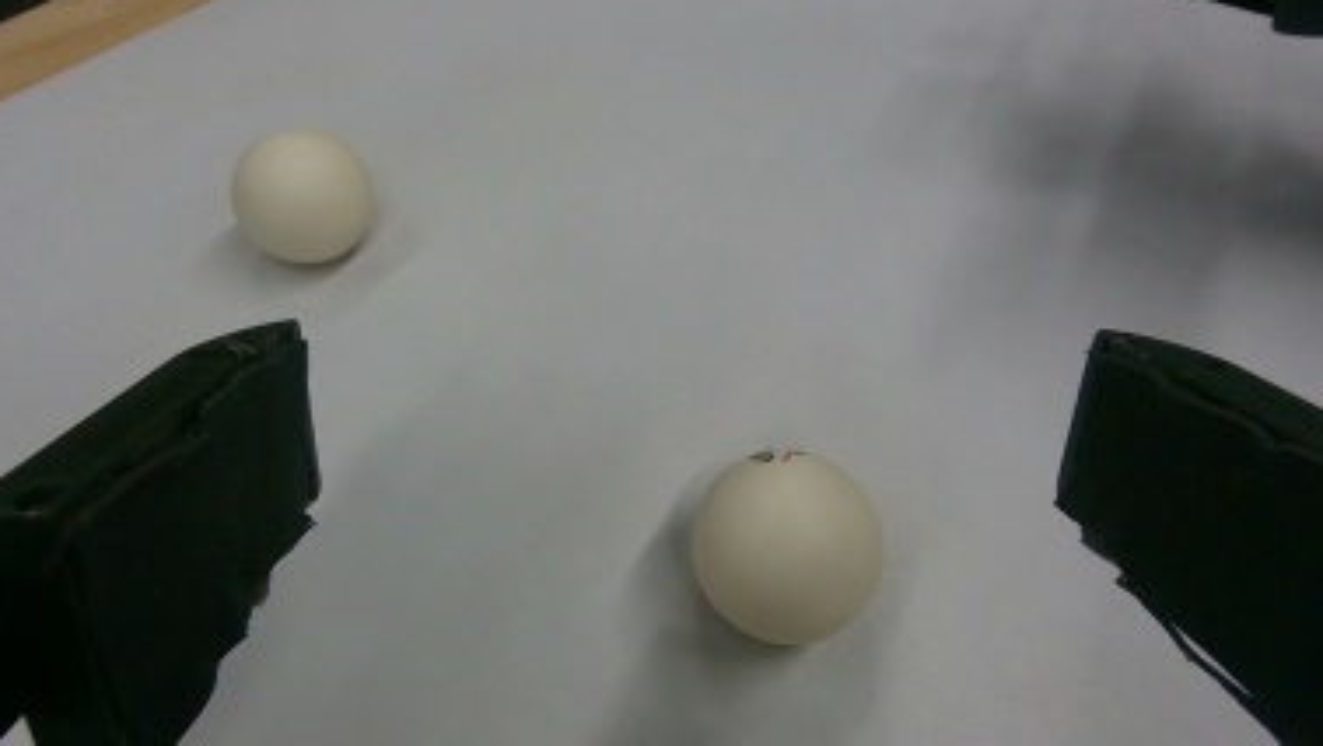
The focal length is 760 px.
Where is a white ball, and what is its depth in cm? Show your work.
Location: (789, 534)
Edge pixels: (787, 453), (787, 642)
Apparent size = 642 − 453 = 189 px
Real size ≈ 3.7 cm
Depth = focal length × real size ÷ apparent size = 760 × 3.7 ÷ 189 = 14.9 cm
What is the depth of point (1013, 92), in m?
0.315
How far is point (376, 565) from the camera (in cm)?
17.6
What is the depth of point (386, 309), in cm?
22.6
